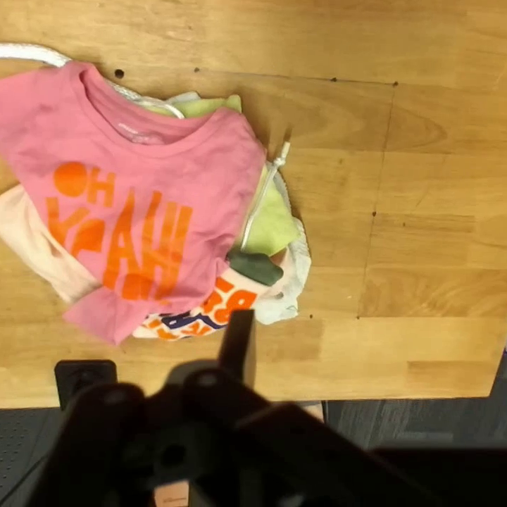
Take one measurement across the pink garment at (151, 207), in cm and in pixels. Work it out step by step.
Physical span ≈ 26.8 cm
Edge pixels: (84, 63), (198, 305)
Span in pixels = sqrt((198 - 84)^2 + (305 - 63)^2) = 268 px
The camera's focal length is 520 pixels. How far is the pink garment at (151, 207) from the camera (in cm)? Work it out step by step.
Depth = focal length * physical span / span in pixels = 520 * 26.8 / 268 = 52.0 cm
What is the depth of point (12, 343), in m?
0.67
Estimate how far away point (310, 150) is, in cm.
58.8
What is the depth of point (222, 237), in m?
0.52
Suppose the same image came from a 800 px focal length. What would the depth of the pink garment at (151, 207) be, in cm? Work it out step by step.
Depth = focal length * physical span / span in pixels = 800 * 26.8 / 268 = 80.0 cm
